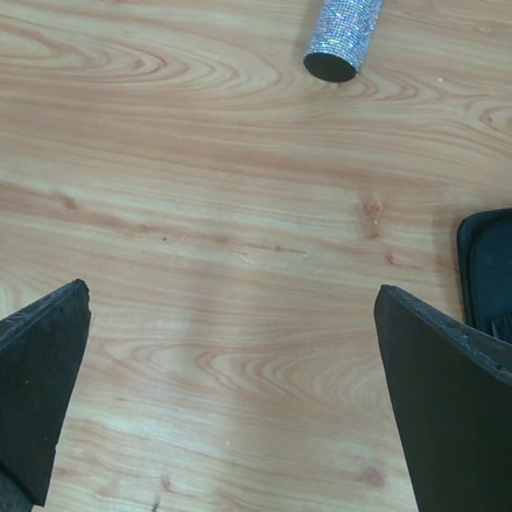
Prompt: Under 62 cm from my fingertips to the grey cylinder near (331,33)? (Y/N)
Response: Y

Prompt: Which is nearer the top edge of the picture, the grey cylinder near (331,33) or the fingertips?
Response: the grey cylinder near (331,33)

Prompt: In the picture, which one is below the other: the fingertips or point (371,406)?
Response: point (371,406)

